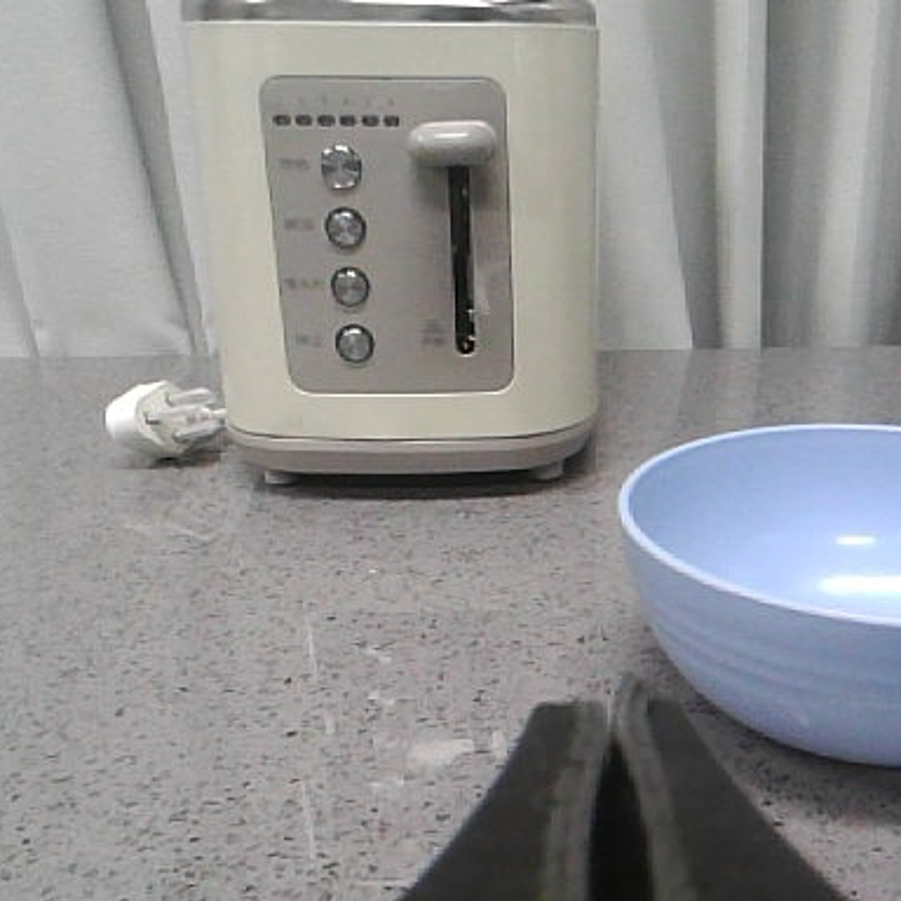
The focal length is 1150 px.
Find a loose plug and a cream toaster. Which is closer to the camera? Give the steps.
Loose plug: pixel (165, 416), depth ≈ 47.8 cm
Cream toaster: pixel (397, 235), depth ≈ 40.7 cm
Compare the depths: 40.7 < 47.8
Answer: cream toaster
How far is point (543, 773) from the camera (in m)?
0.10
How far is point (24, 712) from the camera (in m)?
0.31
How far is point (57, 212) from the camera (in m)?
0.64
